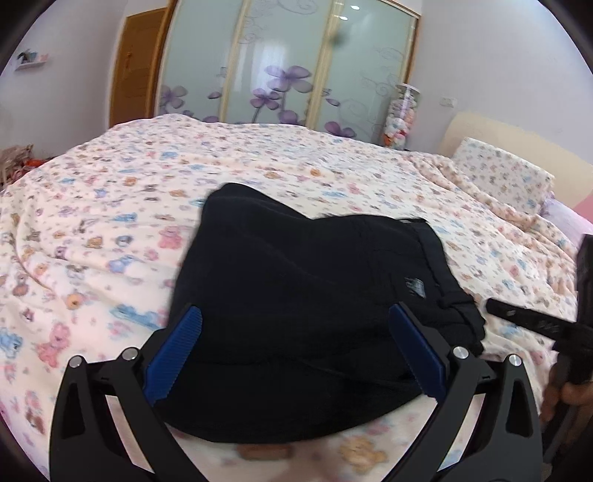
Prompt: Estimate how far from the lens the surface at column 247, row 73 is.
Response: Its depth is about 160.7 cm.

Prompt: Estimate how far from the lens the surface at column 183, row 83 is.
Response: Its depth is about 156.6 cm.

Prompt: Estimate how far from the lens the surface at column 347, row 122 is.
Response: Its depth is about 197.0 cm.

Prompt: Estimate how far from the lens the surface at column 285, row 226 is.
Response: Its depth is about 20.8 cm.

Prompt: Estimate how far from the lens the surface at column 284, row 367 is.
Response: Its depth is about 11.9 cm.

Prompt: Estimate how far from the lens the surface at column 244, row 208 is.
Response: Its depth is about 20.7 cm.

